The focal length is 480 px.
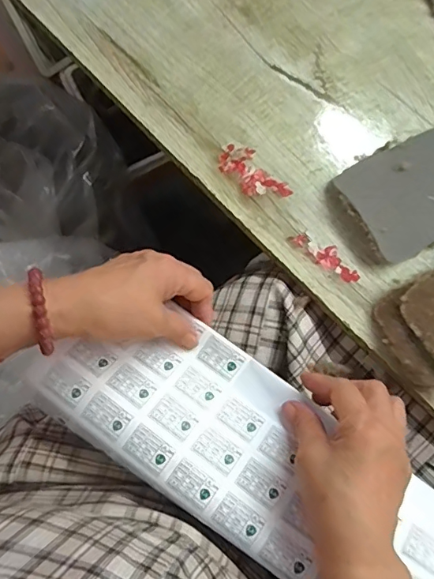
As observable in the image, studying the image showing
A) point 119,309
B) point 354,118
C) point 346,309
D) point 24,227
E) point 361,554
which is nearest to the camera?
point 361,554

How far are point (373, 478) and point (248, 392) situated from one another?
0.117 metres

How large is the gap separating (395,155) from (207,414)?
27.9cm

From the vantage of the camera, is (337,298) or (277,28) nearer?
(337,298)

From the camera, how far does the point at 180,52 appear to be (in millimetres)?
478

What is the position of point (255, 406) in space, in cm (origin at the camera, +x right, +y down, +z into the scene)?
(3.0, 9.1, 36.3)

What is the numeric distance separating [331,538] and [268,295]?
20.2cm

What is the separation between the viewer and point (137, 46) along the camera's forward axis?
1.565 ft

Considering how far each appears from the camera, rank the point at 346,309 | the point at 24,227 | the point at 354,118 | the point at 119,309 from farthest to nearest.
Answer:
the point at 24,227 → the point at 354,118 → the point at 346,309 → the point at 119,309

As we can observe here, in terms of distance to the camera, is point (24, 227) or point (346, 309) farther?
point (24, 227)

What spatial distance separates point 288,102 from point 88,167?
36.5cm

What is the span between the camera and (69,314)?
0.300 meters

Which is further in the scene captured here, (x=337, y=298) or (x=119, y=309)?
(x=337, y=298)

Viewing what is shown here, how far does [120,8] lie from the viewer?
0.491 metres

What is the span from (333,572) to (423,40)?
47.4 centimetres

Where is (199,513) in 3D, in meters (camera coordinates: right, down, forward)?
(-0.012, 0.157, 0.321)

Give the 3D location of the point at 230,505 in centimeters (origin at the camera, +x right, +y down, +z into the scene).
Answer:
(0.9, 15.1, 32.2)

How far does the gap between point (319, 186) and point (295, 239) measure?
0.187ft

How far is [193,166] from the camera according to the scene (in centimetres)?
43.9

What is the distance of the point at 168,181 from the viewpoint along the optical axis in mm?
987

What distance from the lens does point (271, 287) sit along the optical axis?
0.414 meters

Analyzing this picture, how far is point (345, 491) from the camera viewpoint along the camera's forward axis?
0.911ft

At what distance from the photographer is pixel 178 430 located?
0.342m
